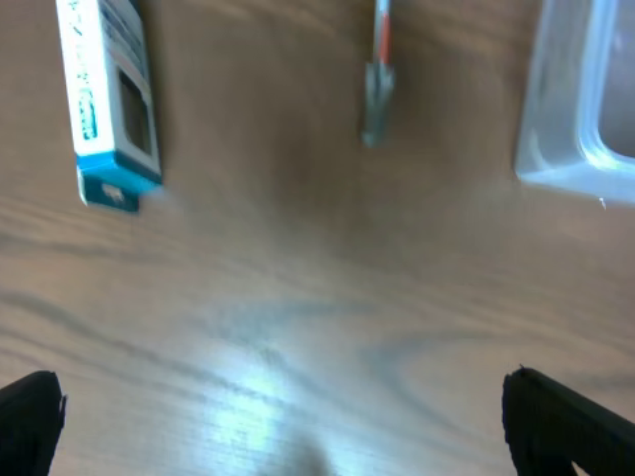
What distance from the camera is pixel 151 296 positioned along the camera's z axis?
290 millimetres

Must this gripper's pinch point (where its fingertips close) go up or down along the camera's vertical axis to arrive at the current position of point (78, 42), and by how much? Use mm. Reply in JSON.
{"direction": "up", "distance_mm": 139}

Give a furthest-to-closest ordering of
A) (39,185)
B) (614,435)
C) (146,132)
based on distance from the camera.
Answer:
1. (39,185)
2. (146,132)
3. (614,435)

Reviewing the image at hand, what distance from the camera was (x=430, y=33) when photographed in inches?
12.00

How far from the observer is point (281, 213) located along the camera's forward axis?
0.969 ft

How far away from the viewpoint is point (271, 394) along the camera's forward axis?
0.947 feet

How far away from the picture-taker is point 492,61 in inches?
11.99

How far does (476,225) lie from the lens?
29.8 cm

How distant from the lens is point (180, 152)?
29.6 cm

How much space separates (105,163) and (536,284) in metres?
0.28

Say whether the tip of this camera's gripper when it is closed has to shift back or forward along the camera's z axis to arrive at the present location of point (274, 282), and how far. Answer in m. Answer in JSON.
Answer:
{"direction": "forward", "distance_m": 0.198}

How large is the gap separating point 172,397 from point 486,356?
214 mm

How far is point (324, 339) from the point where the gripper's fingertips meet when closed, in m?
0.20

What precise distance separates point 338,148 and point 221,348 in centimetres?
15.9

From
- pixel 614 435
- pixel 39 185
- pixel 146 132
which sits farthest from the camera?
pixel 39 185

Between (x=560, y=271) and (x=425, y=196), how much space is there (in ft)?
0.34

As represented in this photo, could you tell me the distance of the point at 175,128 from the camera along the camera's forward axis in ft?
0.97

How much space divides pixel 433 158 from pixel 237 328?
0.18 m

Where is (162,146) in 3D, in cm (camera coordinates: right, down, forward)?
(-11.0, -6.5, 29.6)

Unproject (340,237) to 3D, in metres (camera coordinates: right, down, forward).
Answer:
(0.015, 0.000, 0.295)

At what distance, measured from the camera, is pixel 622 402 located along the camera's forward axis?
0.29 m

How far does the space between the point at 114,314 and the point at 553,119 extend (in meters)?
0.30

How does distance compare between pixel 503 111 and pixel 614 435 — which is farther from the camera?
pixel 503 111

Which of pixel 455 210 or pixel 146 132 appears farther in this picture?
pixel 455 210

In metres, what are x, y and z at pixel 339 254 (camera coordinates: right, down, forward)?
(0.014, 0.011, 0.295)

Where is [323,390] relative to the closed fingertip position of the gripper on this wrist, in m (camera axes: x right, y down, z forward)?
(0.010, 0.069, 0.194)
